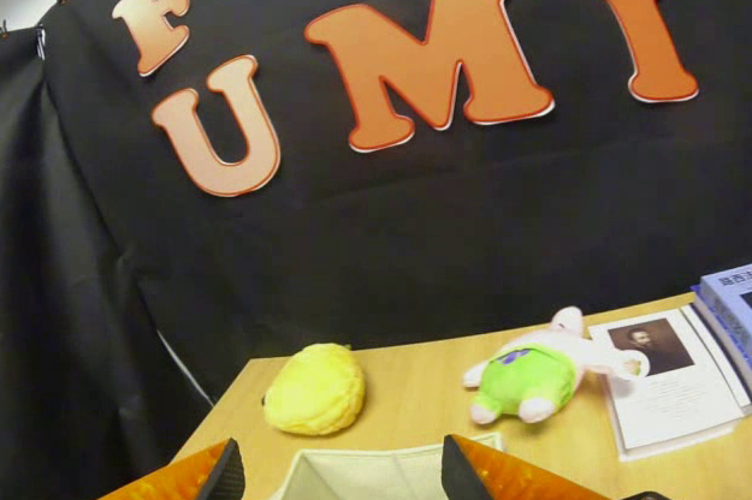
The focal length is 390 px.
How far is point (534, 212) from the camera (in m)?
0.630
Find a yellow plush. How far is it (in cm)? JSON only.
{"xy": [314, 387], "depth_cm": 55.1}
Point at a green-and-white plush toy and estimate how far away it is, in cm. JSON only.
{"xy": [540, 374], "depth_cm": 38.9}
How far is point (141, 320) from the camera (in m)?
0.988
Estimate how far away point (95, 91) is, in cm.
74.7
